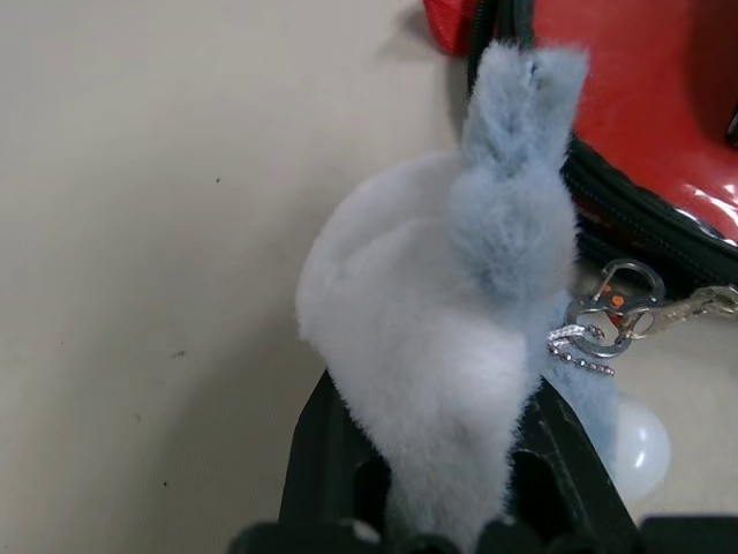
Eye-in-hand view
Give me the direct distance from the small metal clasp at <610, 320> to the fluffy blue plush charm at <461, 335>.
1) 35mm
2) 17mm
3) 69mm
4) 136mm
3) 69mm
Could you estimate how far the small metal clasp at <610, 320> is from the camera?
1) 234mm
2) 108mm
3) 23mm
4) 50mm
2) 108mm
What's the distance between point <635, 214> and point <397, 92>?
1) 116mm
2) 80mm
2) 80mm
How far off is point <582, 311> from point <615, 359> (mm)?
15mm
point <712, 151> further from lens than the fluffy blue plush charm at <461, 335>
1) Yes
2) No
1) Yes
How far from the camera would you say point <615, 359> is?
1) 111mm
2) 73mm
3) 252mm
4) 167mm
1) 111mm
